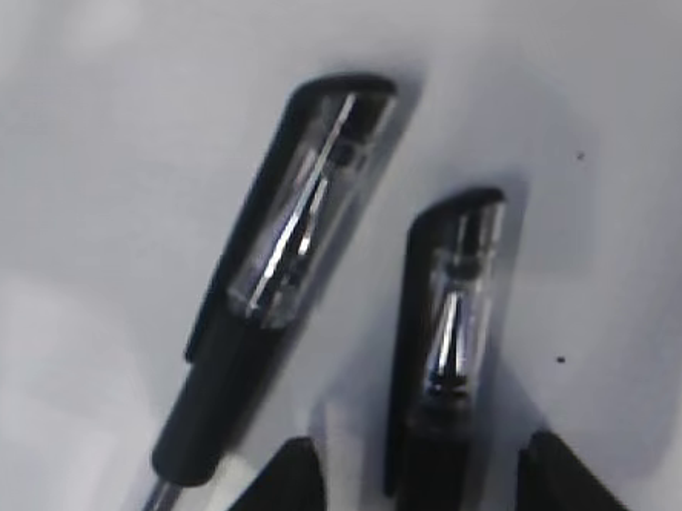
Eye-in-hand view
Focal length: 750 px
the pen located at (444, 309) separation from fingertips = 3 cm.
